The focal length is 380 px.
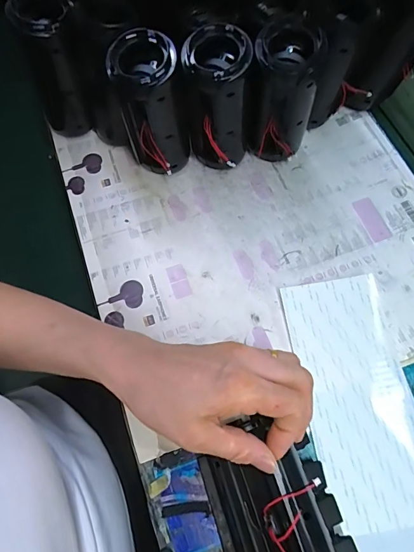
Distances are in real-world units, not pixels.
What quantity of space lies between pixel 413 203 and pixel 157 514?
0.406m

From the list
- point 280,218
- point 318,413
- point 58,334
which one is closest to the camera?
point 58,334

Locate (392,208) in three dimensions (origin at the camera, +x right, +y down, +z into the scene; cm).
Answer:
(20.9, -7.6, 43.2)

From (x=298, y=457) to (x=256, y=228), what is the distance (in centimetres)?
23.1

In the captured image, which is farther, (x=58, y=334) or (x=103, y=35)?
(x=103, y=35)

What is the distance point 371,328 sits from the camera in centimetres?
37.0

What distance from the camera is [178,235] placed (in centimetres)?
42.3

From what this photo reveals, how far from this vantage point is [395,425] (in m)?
0.343

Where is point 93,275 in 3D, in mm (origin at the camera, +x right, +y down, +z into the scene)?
(-120, -1, 406)

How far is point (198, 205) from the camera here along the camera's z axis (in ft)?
1.434

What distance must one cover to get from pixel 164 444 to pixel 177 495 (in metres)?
0.042

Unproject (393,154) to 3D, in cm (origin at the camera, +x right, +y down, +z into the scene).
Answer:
(22.3, -14.5, 45.7)

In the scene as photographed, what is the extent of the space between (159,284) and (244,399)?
186 millimetres

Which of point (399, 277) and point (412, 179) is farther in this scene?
point (412, 179)

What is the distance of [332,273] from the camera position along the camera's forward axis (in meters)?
0.404

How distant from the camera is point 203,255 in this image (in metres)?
0.412

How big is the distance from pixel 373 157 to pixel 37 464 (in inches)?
18.04

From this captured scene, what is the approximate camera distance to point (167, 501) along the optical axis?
32.3cm

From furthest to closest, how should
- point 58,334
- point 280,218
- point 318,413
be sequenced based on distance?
point 280,218
point 318,413
point 58,334

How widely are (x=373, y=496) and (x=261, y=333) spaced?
16.5 centimetres

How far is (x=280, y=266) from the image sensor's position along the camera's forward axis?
0.408 metres

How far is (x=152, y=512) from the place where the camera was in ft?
1.053

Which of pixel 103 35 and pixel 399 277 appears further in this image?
pixel 399 277
